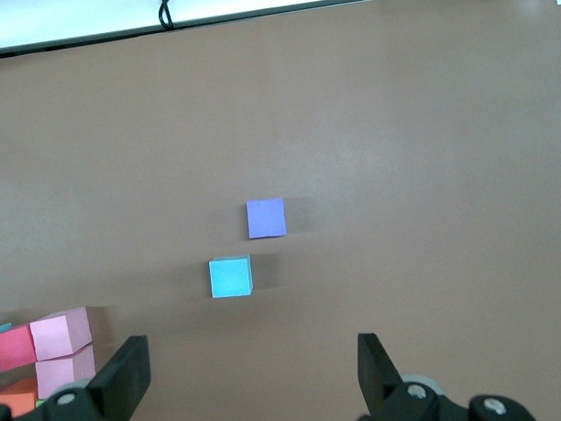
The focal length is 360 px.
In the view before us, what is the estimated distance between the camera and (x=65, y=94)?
622 millimetres

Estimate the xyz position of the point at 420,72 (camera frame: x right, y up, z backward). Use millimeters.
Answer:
(246, 242, -623)

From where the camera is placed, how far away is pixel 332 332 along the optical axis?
62.1 cm

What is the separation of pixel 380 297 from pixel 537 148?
0.381 metres

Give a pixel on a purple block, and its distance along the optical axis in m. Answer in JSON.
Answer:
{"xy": [266, 217], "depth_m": 0.564}

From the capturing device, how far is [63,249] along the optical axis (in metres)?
0.621

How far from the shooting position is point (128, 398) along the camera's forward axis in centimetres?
12.6

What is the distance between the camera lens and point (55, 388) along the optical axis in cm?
55.8

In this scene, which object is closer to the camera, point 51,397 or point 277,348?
point 51,397

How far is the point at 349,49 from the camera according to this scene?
2.045 ft

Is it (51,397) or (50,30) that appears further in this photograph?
(50,30)

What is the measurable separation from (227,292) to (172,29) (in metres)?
0.470

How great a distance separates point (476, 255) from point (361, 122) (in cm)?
30.8

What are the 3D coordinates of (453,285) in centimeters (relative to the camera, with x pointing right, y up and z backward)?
(30.3, -13.2, -62.1)

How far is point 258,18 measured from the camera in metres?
0.624

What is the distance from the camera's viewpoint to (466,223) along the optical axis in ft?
2.038

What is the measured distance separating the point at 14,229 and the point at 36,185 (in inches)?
3.45
